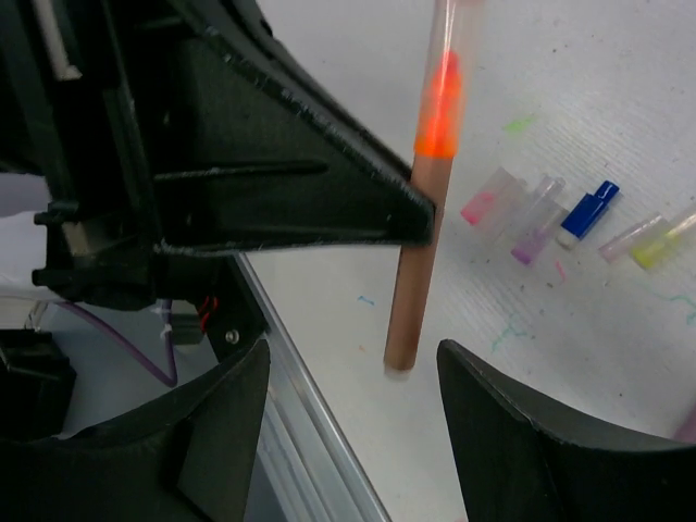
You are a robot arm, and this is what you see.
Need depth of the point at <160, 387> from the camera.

roughly 49.2cm

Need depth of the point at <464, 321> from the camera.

roughly 27.9cm

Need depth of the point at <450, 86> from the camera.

roughly 11.0cm

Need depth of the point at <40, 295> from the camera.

roughly 31.7cm

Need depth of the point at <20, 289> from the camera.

roughly 30.8cm

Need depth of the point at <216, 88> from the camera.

roughly 11.5cm

